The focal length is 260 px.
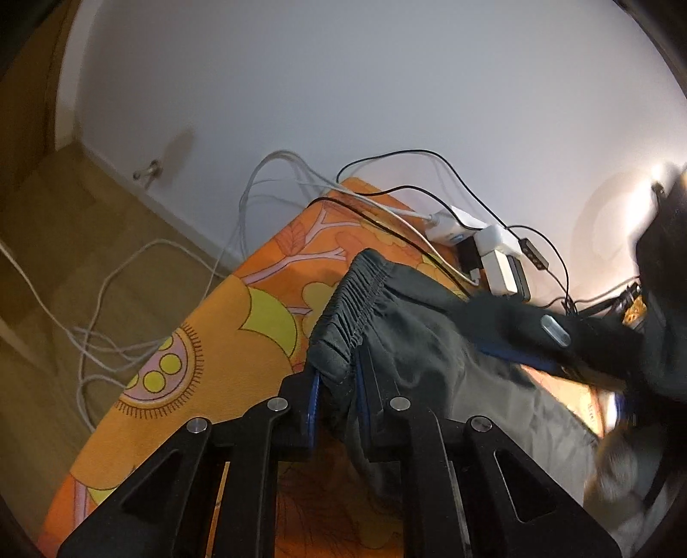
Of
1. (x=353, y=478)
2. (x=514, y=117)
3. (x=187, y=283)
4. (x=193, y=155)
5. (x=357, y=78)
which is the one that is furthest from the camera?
(x=187, y=283)

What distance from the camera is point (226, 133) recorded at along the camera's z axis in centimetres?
39.5

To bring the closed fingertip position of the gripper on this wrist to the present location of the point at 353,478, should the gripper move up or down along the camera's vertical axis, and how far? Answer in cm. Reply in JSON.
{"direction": "down", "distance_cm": 6.4}

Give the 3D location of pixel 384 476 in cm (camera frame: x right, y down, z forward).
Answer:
(2.2, 8.9, 9.4)

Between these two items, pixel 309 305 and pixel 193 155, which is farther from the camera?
pixel 193 155

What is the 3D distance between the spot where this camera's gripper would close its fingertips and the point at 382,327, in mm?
28

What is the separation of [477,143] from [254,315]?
13.37 inches

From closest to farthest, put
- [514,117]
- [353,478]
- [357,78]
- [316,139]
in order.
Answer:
[353,478], [514,117], [357,78], [316,139]

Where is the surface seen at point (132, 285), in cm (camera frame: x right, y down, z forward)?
(-44.4, 0.8, 44.0)

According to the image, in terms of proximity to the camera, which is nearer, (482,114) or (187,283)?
(482,114)

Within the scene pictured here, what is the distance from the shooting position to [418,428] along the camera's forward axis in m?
0.06

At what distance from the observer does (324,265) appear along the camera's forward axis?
0.669ft

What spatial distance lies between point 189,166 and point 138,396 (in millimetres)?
537

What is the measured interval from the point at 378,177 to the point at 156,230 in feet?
1.83

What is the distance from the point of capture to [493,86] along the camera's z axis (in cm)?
22.1

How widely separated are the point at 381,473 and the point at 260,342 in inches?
3.67

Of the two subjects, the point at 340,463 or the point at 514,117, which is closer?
the point at 340,463

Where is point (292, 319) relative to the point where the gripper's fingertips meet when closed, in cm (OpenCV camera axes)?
(-2.7, -1.2, 2.9)

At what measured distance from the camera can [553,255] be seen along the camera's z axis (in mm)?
307

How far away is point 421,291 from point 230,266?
20.12 inches

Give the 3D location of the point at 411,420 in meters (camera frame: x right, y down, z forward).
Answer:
(0.022, 0.041, 0.067)

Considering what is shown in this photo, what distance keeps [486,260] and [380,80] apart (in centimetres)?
27.5

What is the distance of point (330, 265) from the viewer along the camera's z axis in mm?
208

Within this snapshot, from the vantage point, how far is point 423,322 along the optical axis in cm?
15.3

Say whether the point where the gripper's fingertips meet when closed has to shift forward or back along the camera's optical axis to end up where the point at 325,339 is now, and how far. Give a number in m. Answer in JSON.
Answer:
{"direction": "back", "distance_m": 0.021}

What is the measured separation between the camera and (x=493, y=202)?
0.31 m

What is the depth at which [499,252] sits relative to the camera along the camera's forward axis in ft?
0.90
